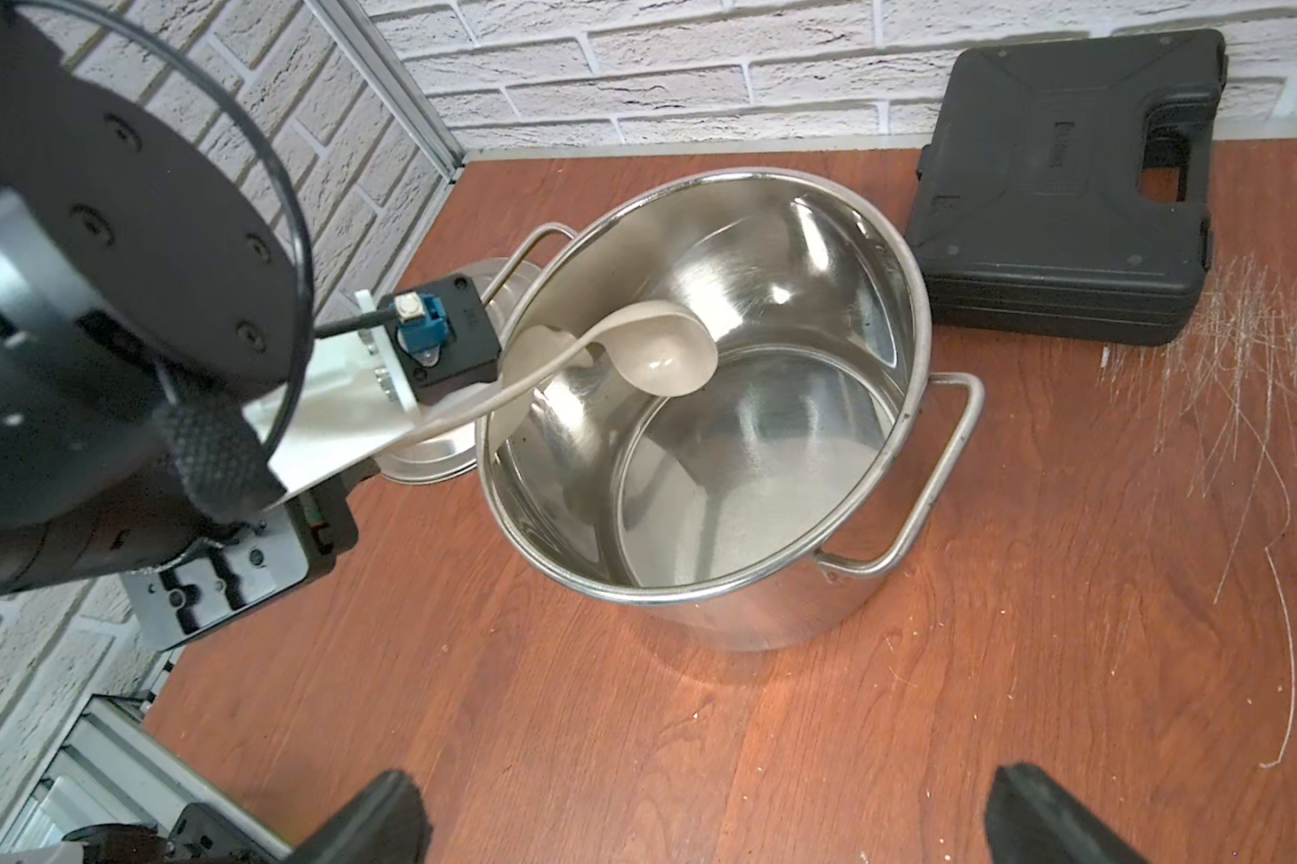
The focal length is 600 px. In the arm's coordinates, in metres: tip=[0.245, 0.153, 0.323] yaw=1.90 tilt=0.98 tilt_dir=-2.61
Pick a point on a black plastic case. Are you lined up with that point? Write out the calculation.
Black plastic case: at (1044, 248)
Spot straight below the gripper: (866, 806)
Offset right in the picture ≈ 0.160 m
Offset up in the picture ≈ 0.314 m
Picture right, in the arm's axes = (cos(yaw), sin(yaw)) = (cos(1.90), sin(1.90)) = (-0.323, 0.946)
Picture up, in the arm's axes = (-sin(yaw), cos(yaw)) = (-0.946, -0.323)
Move = offset right · picture right + offset up · picture up = 0.160 · (-0.323, 0.946) + 0.314 · (-0.946, -0.323) = (-0.349, 0.050) m
Goal = tip + move = (0.245, 0.153) + (-0.349, 0.050) = (-0.104, 0.203) m
Distance to move = √((-0.349)² + 0.050²) = 0.353 m
Lined up (within 0.02 m)? 0.353 ≥ 0.02, so no
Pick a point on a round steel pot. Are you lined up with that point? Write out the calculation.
Round steel pot: at (677, 504)
Spot straight below the gripper: (866, 806)
Offset right in the picture ≈ -0.125 m
Offset up in the picture ≈ 0.199 m
Picture right, in the arm's axes = (cos(yaw), sin(yaw)) = (cos(1.90), sin(1.90)) = (-0.323, 0.946)
Picture up, in the arm's axes = (-sin(yaw), cos(yaw)) = (-0.946, -0.323)
Move = offset right · picture right + offset up · picture up = -0.125 · (-0.323, 0.946) + 0.199 · (-0.946, -0.323) = (-0.148, -0.183) m
Goal = tip + move = (0.245, 0.153) + (-0.148, -0.183) = (0.097, -0.030) m
Distance to move = √((-0.148)² + (-0.183)²) = 0.235 m
Lined up (within 0.02 m)? 0.235 ≥ 0.02, so no
